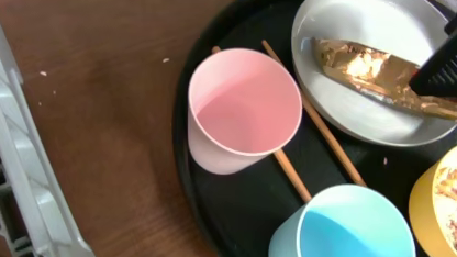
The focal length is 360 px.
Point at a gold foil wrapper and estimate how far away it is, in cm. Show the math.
Location: (361, 67)
Endpoints: (391, 104), (406, 61)
Span in the image = √((406 − 391)² + (104 − 61)²) = 46 px
Physical span ≈ 4.0 cm
Depth = focal length × physical span ÷ span in the image = 360 × 4.0 ÷ 46 = 31.3 cm
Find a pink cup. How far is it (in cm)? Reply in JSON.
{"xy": [245, 105], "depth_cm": 28.1}
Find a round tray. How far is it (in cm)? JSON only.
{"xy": [242, 202], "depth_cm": 30.1}
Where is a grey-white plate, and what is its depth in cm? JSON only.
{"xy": [361, 10], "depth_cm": 37.6}
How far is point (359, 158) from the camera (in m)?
0.330
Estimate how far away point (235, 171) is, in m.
0.296
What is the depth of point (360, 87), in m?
0.336
